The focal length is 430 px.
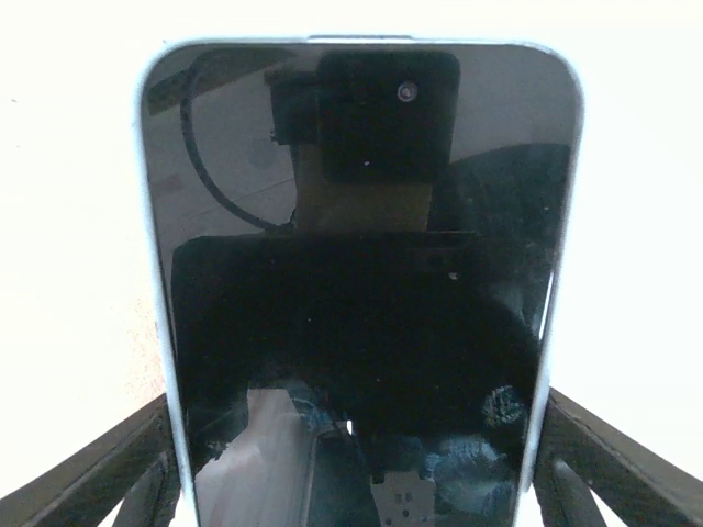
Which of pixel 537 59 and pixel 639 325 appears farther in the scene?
pixel 639 325

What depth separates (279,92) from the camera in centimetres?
6.6

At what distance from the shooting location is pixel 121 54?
75 mm

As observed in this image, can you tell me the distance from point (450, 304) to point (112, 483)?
0.212ft

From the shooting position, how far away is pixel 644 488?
2.38 inches

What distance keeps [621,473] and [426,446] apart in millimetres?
33

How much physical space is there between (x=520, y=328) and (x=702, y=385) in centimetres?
5.2

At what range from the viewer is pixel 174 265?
0.247 ft

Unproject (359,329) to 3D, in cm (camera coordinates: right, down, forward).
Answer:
(0.2, 1.3, 7.8)

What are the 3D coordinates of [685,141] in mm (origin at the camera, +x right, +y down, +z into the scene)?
(63, -22, 78)

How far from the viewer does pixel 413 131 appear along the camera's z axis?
6.8 cm

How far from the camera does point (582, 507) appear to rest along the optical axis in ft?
0.255

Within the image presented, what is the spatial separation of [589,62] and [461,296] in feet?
0.154

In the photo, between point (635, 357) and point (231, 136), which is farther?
point (635, 357)

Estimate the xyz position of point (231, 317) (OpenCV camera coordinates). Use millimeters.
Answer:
(-21, 10, 78)

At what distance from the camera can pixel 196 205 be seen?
2.84 inches

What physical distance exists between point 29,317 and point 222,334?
0.152 ft

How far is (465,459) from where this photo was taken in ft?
0.281

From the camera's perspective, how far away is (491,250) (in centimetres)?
7.4

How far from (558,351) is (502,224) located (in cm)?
3.7

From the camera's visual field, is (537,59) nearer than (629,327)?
Yes
